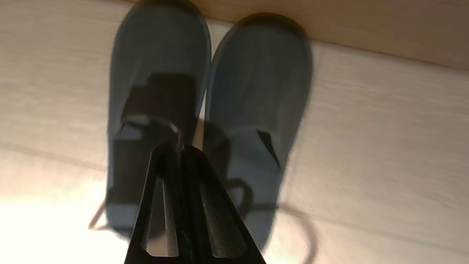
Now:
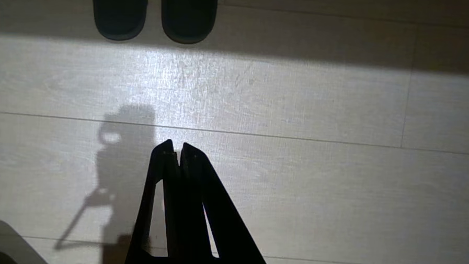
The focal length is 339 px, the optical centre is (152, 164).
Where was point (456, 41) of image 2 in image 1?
out of view
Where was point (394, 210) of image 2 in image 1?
out of view
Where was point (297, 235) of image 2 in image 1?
out of view
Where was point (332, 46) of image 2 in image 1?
out of view
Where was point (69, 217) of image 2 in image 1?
out of view
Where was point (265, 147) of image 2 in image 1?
out of view
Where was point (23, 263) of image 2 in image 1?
out of view
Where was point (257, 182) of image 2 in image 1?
out of view
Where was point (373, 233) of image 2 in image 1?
out of view
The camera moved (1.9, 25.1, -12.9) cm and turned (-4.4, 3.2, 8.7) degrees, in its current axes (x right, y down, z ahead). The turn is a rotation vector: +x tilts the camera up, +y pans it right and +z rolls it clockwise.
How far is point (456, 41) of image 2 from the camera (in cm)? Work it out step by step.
Same point in image 1: out of view, so can't triangulate
Depth by eye ~ 52.5 cm
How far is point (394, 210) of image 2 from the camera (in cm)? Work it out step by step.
Same point in image 1: out of view, so can't triangulate
Depth by eye ~ 54.5 cm
